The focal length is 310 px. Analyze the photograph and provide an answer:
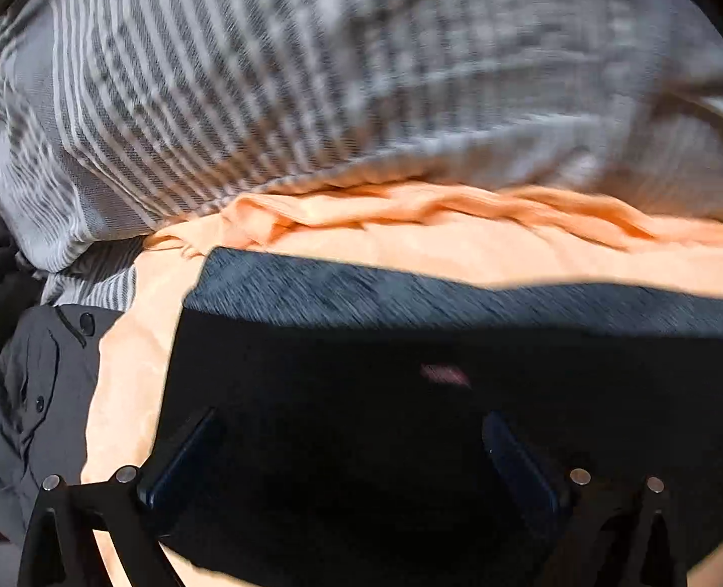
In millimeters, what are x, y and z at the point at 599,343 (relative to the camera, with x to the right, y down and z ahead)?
(132, 24, 134)

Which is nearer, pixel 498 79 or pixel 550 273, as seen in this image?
pixel 498 79

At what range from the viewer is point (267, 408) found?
0.465 ft

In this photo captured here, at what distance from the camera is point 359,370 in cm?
14.6

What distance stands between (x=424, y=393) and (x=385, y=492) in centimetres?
4.9

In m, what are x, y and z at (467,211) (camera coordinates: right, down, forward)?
(0.064, -0.050, 0.177)

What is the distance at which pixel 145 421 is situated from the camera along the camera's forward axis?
16.6 cm

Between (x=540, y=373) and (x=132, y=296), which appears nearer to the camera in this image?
(x=540, y=373)

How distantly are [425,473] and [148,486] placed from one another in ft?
0.356

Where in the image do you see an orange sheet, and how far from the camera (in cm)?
(449, 237), 17.9 cm

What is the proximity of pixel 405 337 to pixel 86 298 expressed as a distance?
363 mm

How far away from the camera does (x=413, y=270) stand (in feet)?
0.573

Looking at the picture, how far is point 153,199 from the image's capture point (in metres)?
0.211

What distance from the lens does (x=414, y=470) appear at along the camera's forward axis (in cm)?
11.9

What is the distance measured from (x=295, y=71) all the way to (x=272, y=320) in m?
0.134

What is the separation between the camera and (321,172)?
6.85 inches

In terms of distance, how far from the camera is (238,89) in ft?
0.446

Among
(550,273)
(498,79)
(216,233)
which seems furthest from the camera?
(216,233)
